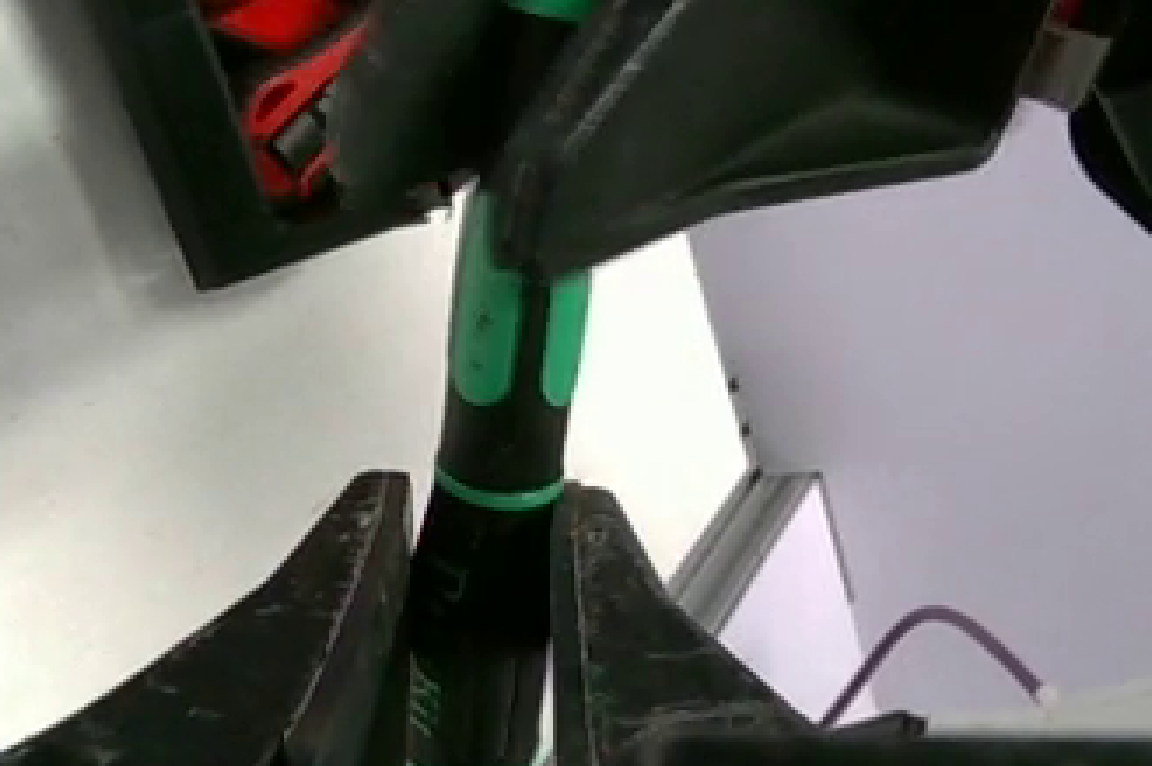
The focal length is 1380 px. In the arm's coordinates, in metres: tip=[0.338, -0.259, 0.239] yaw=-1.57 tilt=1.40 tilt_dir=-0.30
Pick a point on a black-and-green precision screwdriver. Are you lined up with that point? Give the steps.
Black-and-green precision screwdriver: pixel (512, 330)
Going straight down, the gripper lands at: (488, 517)
Gap right in the picture ~ -0.019 m
Gap up in the picture ~ 0.013 m
Picture right, in the arm's axes = (cos(yaw), sin(yaw)) = (cos(-1.57), sin(-1.57)) = (0.001, -1.000)
Picture up, in the arm's axes = (-sin(yaw), cos(yaw)) = (1.000, 0.001)
Move = gap right * picture right + gap up * picture up = -0.019 * (0.001, -1.000) + 0.013 * (1.000, 0.001) = (0.013, 0.019) m
Target = tip + move = (0.338, -0.259) + (0.013, 0.019) = (0.351, -0.240) m
Length of the move = sqrt(0.013**2 + 0.019**2) = 0.023 m
Lined up (within 0.02 m)? 0.023 >= 0.02, so no
